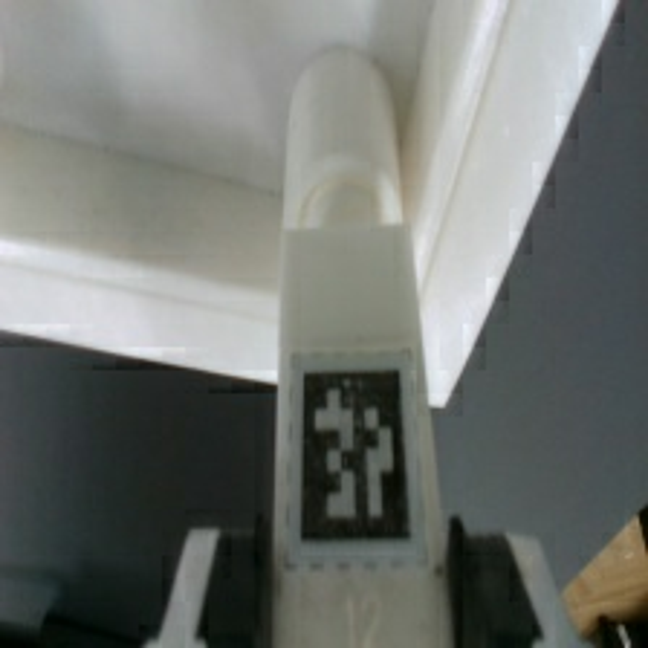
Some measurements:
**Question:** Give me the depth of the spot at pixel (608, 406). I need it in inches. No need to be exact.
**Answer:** 9 inches

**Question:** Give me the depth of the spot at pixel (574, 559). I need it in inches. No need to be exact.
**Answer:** 12 inches

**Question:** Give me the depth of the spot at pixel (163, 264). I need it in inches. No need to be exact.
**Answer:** 5 inches

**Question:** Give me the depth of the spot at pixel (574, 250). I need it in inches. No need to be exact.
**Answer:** 7 inches

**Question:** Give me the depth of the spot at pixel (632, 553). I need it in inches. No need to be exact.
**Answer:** 75 inches

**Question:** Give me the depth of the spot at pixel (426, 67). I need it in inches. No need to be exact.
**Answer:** 5 inches

